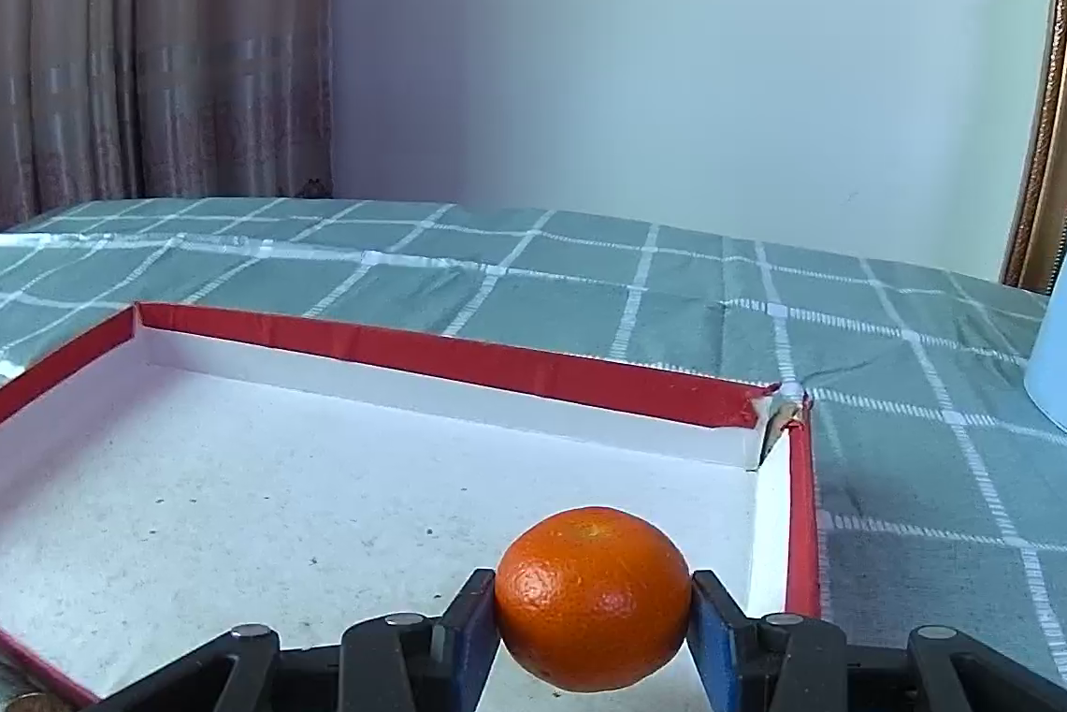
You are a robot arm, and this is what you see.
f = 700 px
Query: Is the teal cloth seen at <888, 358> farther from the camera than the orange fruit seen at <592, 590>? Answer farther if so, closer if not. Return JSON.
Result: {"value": "farther"}
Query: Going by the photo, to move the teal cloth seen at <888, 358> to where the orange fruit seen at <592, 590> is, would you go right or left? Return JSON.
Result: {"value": "left"}
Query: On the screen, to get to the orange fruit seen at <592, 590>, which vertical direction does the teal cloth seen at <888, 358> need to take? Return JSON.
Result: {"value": "down"}
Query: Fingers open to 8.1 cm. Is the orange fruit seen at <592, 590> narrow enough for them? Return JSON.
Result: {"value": true}
